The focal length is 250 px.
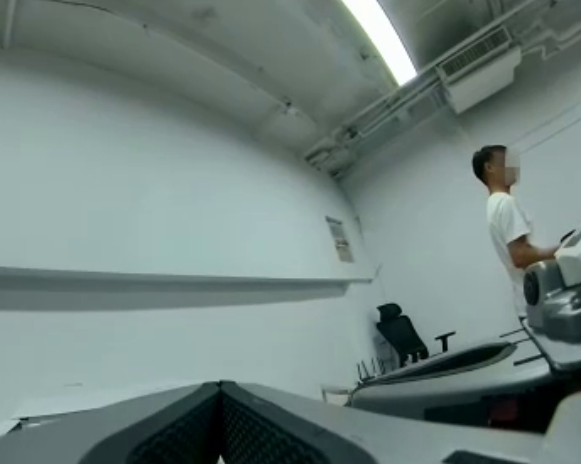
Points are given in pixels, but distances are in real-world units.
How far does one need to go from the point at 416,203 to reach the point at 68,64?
3735 millimetres

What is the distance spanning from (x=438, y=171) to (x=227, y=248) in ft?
9.299

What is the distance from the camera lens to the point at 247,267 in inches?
65.03

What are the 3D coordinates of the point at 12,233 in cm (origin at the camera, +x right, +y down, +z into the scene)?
(-109.3, -3.0, 63.6)

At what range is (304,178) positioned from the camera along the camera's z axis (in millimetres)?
3016

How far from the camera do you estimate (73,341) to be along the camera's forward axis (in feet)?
2.526

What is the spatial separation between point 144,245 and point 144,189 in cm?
35.2

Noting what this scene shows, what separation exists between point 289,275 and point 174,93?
179.2 centimetres

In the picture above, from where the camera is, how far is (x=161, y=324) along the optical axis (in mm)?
1151

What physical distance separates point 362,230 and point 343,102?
1659mm

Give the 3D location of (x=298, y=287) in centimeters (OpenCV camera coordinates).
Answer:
(7.6, 48.4, 223.4)

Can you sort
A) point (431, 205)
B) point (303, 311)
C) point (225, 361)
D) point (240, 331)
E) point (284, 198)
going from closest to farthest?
point (225, 361) < point (240, 331) < point (303, 311) < point (284, 198) < point (431, 205)

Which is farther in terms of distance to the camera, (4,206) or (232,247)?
(232,247)

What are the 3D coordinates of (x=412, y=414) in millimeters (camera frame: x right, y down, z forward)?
(59, 77, 98)

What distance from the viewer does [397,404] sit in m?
0.106

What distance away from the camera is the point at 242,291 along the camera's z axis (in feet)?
5.618

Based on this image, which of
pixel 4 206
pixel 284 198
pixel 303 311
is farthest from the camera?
pixel 284 198

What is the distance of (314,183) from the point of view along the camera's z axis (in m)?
3.181

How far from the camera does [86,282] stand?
36.62 inches

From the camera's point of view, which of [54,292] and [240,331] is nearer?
[54,292]

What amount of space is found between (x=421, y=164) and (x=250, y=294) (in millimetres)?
2778

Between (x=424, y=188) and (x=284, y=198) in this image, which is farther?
(x=424, y=188)

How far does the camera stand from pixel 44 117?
91.8 cm
